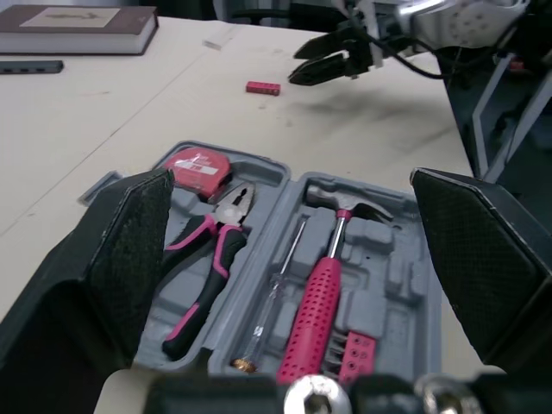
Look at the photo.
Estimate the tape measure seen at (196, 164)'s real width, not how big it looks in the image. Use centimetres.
5.6

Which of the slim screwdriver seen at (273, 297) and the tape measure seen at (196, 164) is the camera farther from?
tape measure

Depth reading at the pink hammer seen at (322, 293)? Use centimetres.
21.3

